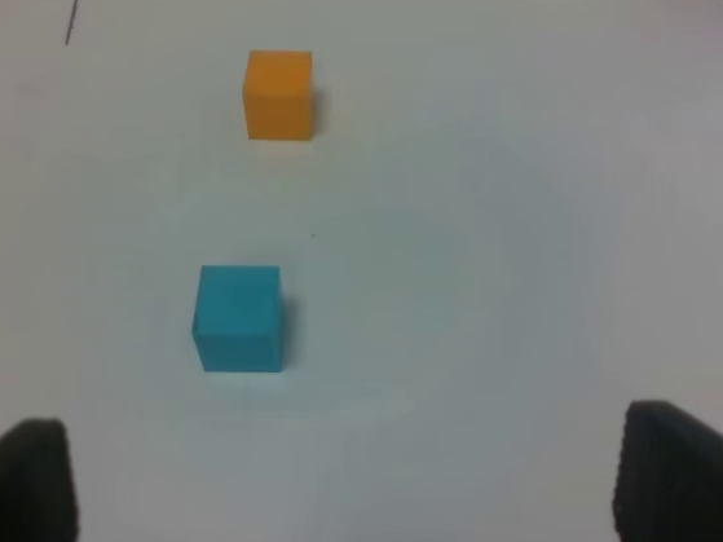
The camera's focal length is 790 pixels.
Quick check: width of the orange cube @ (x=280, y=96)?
Roughly 42 millimetres
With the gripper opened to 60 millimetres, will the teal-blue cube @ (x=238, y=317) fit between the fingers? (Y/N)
Y
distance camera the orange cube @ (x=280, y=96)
Roughly 475 millimetres
